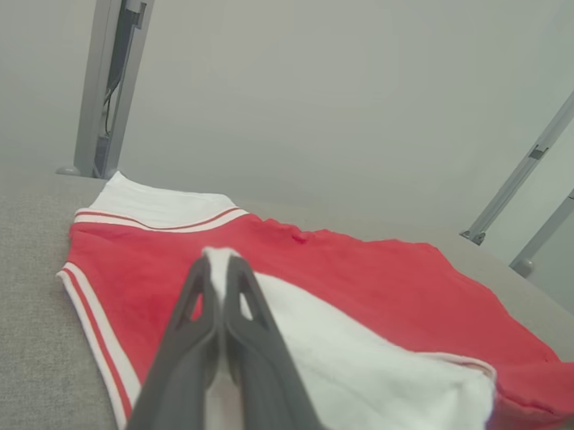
Q1. Check if the point at x=87, y=232 is closer to camera than the point at x=551, y=157. Answer yes or no.
A1. yes

Q2. Checking: how far is the point at x=163, y=263 from my camera right now? Report lengths in mm. No need to be exact.
A2. roughly 258 millimetres

Q3. In this photo, does the point at x=99, y=246 lie less than 190 millimetres from the point the shot was taken from? Answer yes or no.
A3. no

Q4. Compare the depth of the point at x=400, y=308 and the point at x=499, y=110; which is closer to the camera?
A4. the point at x=400, y=308

